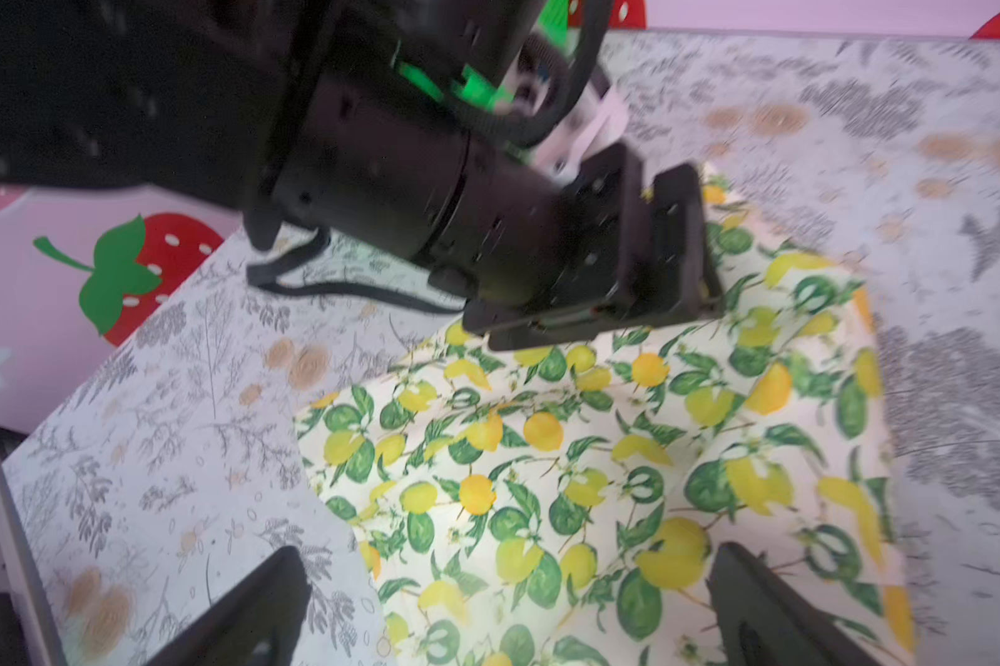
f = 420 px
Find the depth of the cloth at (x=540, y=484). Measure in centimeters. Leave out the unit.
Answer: 24.6
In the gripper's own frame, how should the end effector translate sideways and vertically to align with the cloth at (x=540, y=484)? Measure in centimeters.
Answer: right by 1.6, down by 9.6
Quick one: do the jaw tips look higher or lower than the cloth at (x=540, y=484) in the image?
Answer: lower
